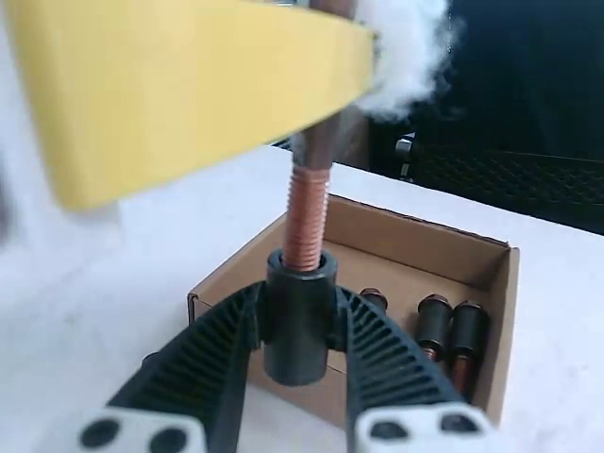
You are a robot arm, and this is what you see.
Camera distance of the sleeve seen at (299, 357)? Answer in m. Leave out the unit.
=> 0.122
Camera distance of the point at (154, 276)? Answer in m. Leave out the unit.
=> 0.296
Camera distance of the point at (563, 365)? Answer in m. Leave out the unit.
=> 0.249
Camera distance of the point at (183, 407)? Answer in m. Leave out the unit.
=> 0.079
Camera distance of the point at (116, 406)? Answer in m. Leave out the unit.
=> 0.078
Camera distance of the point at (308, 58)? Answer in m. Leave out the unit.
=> 0.069
